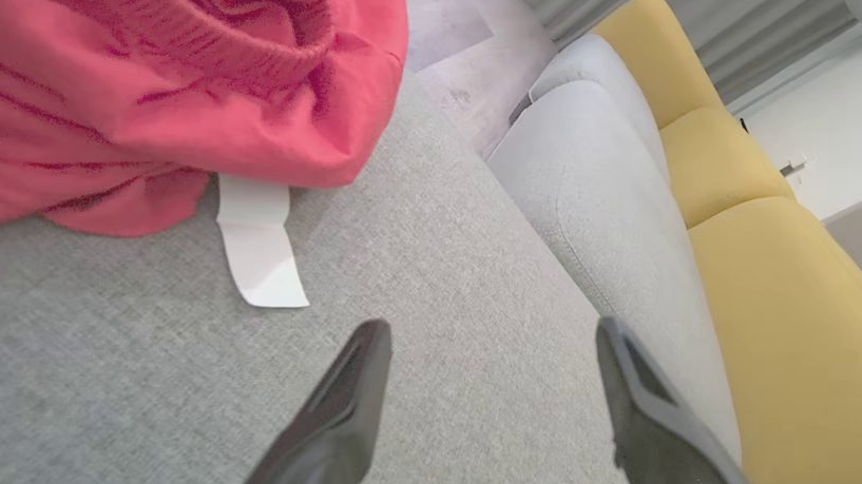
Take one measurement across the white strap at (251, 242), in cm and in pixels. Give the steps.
Actual size ≈ 2.3 cm
Edge pixels: (224, 247), (287, 236)
Size in pixels = √((287 - 224)² + (247 - 236)²) = 64 px
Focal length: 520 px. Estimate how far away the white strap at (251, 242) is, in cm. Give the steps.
Depth = focal length · actual size / size in pixels = 520 · 2.3 / 64 = 18.7 cm
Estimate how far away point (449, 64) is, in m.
1.565
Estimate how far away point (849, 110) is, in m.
2.262
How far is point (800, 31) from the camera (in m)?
3.082
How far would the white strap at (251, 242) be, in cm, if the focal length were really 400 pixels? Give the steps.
Depth = focal length · actual size / size in pixels = 400 · 2.3 / 64 = 14.4 cm
